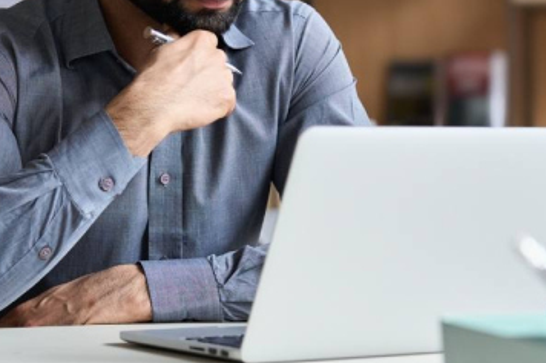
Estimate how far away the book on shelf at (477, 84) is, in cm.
339.6
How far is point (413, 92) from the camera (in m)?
3.500
